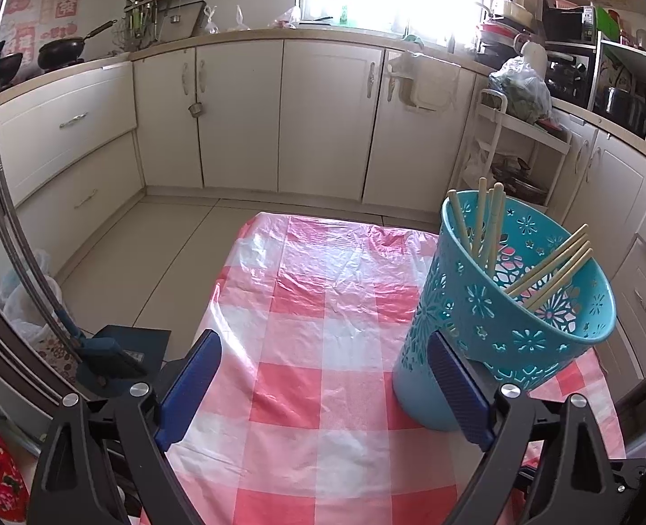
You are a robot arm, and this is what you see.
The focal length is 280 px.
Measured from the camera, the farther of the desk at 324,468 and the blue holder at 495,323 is the desk.
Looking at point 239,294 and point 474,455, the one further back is point 239,294.
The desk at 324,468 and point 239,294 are 18.6 cm apart.
